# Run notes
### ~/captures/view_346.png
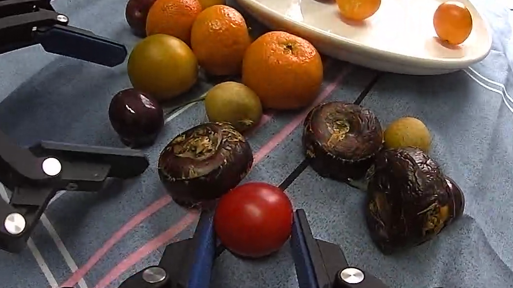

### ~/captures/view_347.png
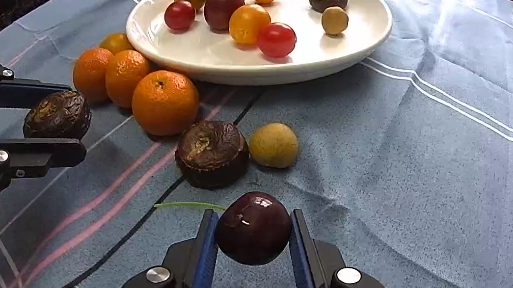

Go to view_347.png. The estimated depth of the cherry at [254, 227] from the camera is 105mm.
